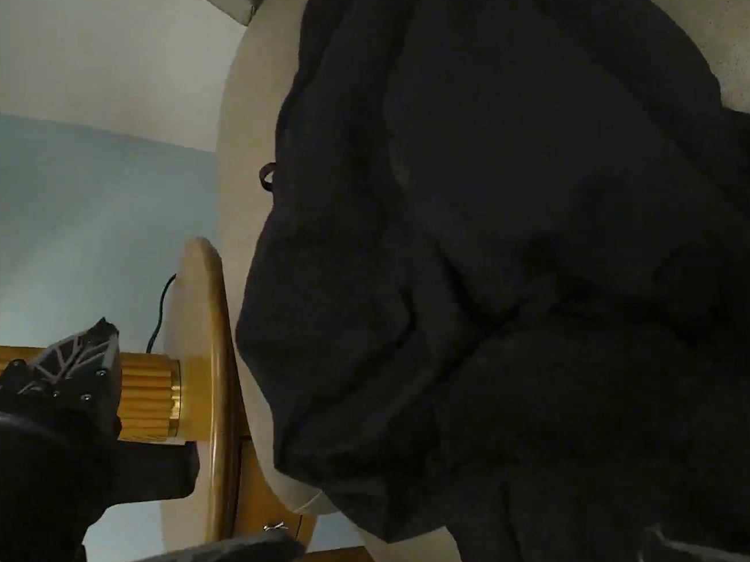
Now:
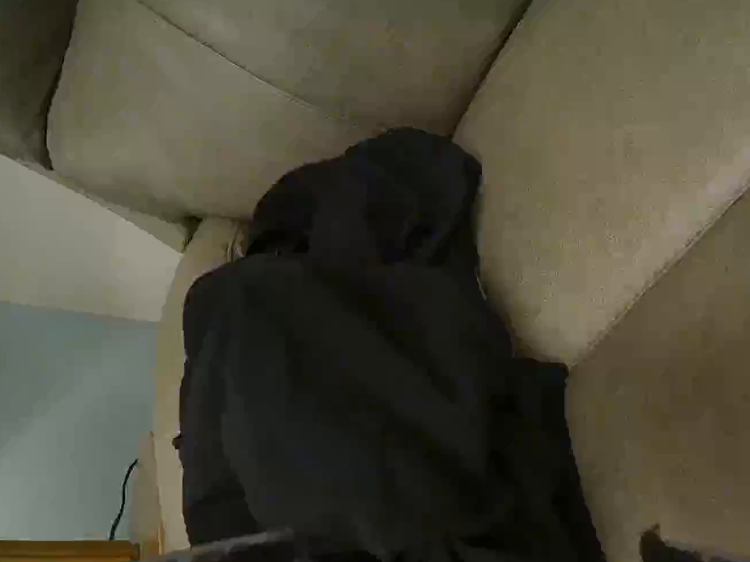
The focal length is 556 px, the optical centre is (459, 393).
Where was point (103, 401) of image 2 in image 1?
[131, 222]
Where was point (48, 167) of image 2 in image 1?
out of view
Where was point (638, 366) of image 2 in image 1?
out of view
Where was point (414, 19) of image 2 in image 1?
out of view
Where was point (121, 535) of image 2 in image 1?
[159, 349]
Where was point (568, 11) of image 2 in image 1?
out of view
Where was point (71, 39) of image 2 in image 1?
out of view
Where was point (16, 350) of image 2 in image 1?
[41, 164]
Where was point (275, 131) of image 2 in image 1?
out of view
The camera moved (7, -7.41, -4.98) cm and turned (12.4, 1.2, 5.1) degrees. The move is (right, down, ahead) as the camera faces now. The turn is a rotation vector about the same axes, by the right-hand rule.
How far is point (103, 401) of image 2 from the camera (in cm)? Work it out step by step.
In image 1: (131, 222)
Lens distortion: too large to triangulate
Depth ≈ 126.2 cm
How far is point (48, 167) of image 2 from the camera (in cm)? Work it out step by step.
In image 1: out of view, so can't triangulate
Depth ≈ 54.8 cm
